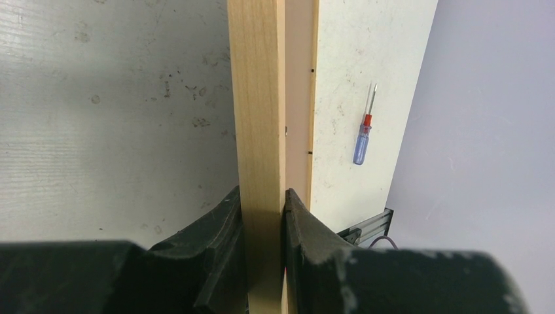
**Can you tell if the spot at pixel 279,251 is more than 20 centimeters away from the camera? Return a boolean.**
False

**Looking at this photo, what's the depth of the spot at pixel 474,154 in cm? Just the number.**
71.0

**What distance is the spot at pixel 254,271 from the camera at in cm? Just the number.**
10.5

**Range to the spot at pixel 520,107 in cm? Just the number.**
64.5

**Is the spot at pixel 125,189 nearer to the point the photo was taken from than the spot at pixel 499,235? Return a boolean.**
True

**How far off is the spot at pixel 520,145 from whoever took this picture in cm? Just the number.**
64.8

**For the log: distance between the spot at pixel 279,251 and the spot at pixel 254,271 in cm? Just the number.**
1.3

